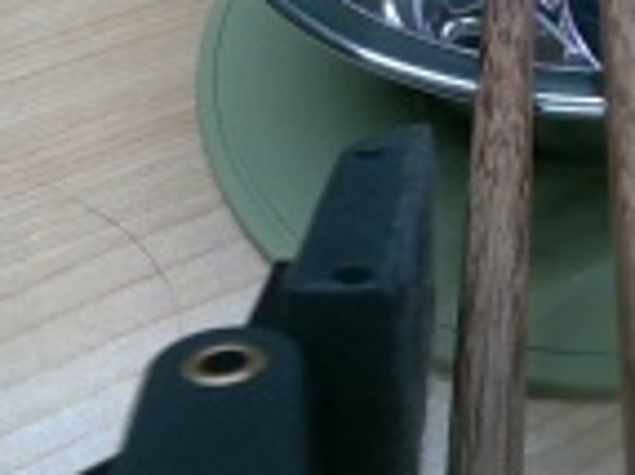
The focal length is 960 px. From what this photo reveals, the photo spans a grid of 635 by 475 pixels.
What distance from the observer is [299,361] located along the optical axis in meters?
0.073

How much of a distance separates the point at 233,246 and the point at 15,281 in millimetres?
38

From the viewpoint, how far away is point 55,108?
7.91 inches

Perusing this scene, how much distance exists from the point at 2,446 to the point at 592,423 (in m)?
0.091

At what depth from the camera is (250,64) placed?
192 millimetres

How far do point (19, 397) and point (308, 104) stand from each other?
7.0cm

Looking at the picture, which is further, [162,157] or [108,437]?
[162,157]

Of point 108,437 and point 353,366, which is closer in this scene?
point 353,366

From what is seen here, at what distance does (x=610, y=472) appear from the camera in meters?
0.138

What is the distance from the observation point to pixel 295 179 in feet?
0.571

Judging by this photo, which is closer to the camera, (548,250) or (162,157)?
(548,250)

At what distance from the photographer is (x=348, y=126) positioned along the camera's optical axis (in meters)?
0.178

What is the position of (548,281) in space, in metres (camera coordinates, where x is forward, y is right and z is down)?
(0.152, 0.037, 0.007)

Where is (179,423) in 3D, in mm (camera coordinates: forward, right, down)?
(67, -9, 12)

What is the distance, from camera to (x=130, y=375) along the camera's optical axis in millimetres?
163

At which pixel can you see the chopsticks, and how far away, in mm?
[504, 130], 87 mm

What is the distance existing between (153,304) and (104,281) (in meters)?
0.011

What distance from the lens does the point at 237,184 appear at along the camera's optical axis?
17.6 cm
